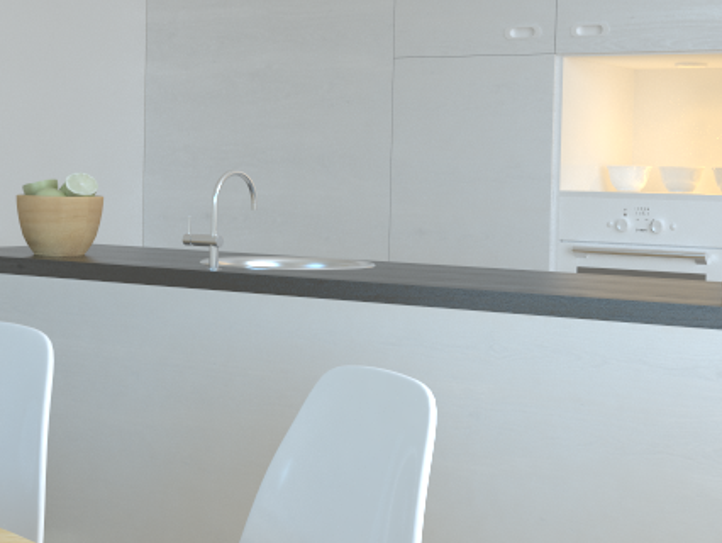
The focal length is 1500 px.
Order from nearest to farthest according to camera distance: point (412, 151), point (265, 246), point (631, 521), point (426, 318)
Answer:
point (631, 521)
point (426, 318)
point (412, 151)
point (265, 246)

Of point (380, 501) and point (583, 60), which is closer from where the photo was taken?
point (380, 501)

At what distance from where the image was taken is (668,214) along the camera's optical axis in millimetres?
4514

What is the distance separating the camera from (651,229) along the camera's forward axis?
14.9 ft

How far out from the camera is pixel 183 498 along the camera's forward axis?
323 cm

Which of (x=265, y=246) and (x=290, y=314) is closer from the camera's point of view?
(x=290, y=314)

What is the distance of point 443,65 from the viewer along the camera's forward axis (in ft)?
16.1

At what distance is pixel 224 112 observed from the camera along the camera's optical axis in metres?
5.42

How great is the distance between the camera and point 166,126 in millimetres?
5573

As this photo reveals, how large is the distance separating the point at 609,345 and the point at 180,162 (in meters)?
3.13

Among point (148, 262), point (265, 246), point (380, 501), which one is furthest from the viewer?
point (265, 246)

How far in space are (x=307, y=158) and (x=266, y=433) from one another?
2.24m

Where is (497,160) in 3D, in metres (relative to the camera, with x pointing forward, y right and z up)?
(4.81, 0.44, 0.36)

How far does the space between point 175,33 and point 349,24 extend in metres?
0.78

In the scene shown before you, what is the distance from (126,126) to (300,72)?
750mm

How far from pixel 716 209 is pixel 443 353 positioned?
72.6 inches

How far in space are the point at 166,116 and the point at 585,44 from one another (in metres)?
1.71

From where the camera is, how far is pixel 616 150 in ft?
16.6

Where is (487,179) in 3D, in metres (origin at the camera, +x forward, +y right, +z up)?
(4.83, 0.41, 0.30)

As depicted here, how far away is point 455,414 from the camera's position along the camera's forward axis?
2.85 metres

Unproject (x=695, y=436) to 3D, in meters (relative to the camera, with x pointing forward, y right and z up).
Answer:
(2.58, 0.58, -0.28)

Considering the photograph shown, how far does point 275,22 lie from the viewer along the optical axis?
5.28 meters

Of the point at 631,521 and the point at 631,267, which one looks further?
the point at 631,267
